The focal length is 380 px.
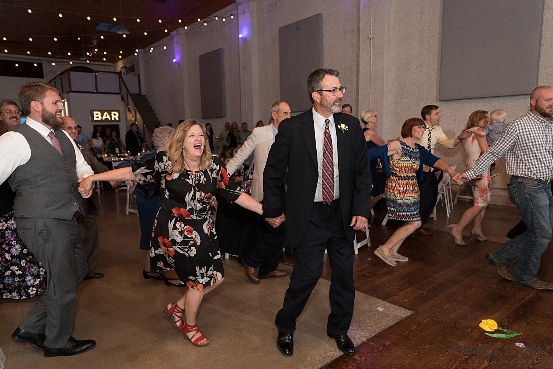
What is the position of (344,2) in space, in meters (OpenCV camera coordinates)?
(1.57, -4.20, 8.74)

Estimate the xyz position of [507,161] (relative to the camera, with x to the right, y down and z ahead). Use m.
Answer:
(1.96, -0.19, 3.21)

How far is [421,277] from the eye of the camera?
3.54 m

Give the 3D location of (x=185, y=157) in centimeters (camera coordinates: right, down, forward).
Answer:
(-57, -17, 237)

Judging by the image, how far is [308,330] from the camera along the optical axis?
2.63 metres

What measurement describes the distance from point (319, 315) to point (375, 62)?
259 inches

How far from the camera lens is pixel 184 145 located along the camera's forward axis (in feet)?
7.65

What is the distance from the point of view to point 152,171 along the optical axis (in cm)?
241

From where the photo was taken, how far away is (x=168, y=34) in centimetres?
1548

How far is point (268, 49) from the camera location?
11.1m

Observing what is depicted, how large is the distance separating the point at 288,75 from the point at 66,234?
8.85m

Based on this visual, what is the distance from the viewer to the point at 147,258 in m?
3.82

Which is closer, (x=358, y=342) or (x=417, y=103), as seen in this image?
(x=358, y=342)

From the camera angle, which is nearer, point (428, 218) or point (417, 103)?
point (428, 218)

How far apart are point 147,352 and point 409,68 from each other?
23.6 ft

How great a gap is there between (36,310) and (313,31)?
8.89 metres

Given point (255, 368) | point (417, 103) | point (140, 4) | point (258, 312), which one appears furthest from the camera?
point (140, 4)

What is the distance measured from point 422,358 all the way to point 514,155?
75.0 inches

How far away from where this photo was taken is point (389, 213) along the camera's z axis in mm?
3881

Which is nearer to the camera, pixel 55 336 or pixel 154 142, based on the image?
pixel 55 336

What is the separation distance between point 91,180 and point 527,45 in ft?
22.0

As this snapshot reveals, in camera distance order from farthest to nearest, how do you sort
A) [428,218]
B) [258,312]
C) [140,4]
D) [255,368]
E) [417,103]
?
[140,4]
[417,103]
[428,218]
[258,312]
[255,368]

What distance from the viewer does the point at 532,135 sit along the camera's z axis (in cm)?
304
